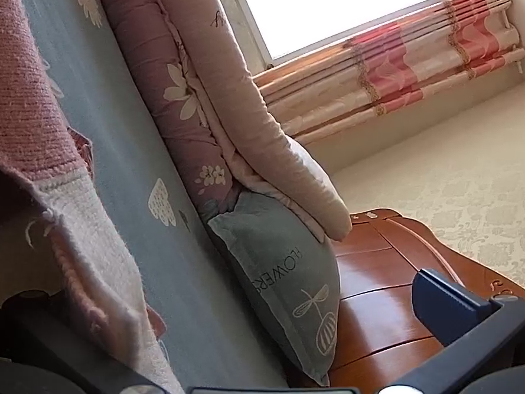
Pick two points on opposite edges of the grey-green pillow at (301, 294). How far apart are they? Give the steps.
Actual size ≈ 41.5 cm
Opposite edges: (245, 190), (334, 355)
Size in the image = √((334 - 245)² + (355 - 190)²) = 187 px
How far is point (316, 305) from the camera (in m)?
0.879
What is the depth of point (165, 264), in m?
0.517
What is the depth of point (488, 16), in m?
2.528
